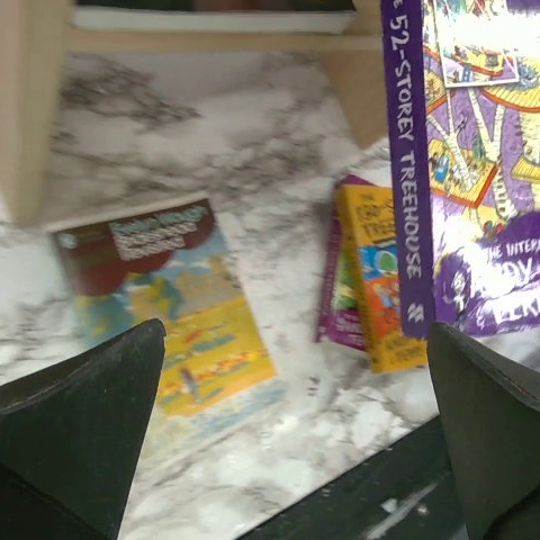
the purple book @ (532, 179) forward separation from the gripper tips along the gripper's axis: 5.8 centimetres
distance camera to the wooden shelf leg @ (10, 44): 17.5 centimetres
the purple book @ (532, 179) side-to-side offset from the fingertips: Right by 9.2 centimetres
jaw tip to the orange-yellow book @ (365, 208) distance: 33.9 centimetres
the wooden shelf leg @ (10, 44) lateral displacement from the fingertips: Left by 11.5 centimetres
